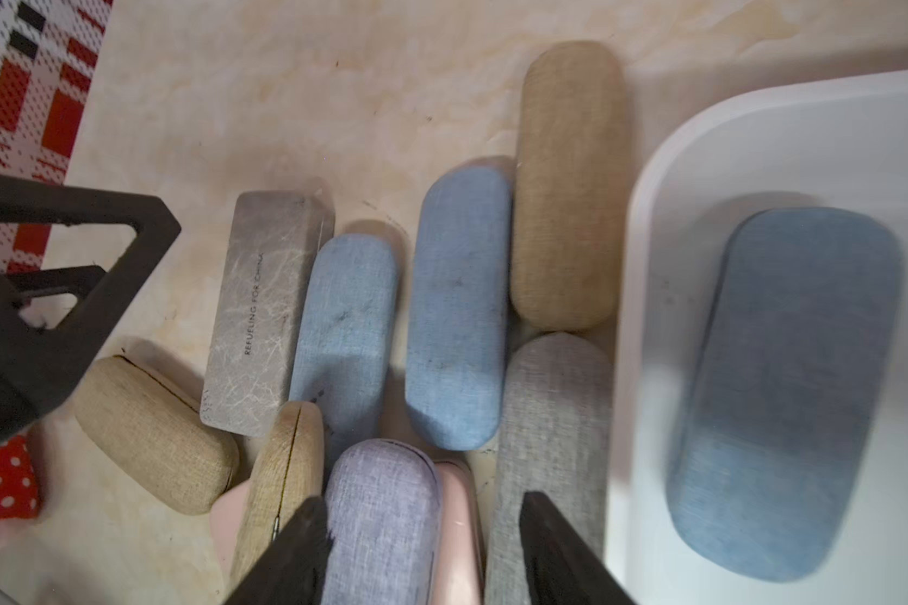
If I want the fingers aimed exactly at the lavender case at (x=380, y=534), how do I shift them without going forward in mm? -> 19 left, 78 down
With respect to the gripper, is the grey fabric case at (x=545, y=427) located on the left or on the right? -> right
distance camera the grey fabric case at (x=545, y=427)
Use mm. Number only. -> 190
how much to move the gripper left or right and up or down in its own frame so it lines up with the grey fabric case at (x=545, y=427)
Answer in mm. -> 65 right, 44 down
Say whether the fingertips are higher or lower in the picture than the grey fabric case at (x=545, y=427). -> lower
